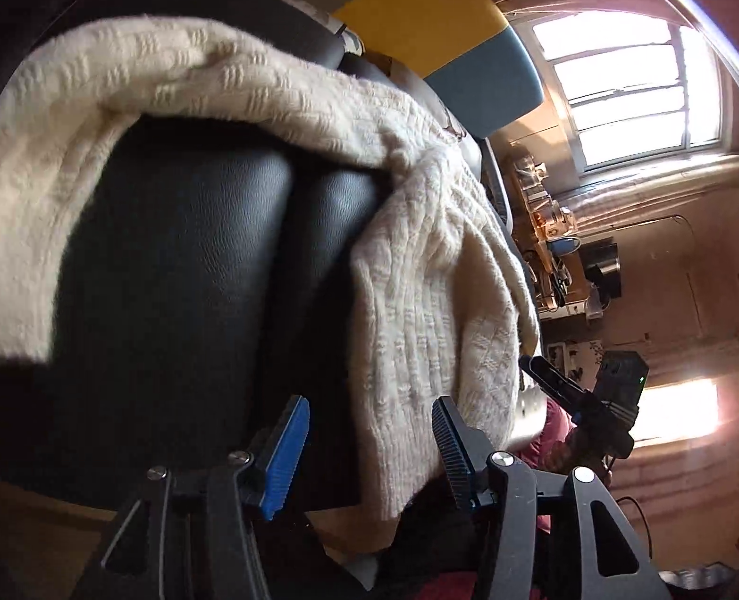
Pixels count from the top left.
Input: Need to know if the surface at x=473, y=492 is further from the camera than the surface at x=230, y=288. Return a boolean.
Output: false
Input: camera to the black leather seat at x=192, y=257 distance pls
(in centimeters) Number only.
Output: 11.2
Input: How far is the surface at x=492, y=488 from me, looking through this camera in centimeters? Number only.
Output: 6.4
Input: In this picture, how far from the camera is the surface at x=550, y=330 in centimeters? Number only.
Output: 251.0
